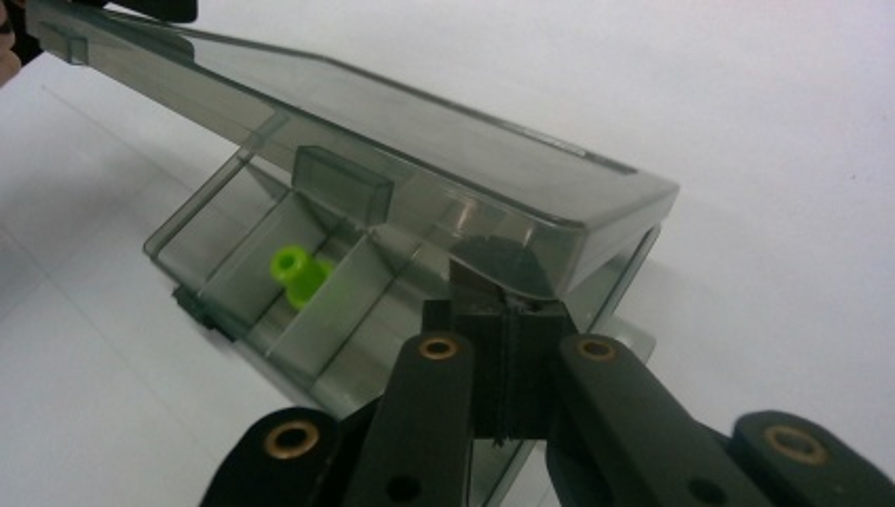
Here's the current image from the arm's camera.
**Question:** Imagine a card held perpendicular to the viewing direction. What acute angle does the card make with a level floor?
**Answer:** approx. 31°

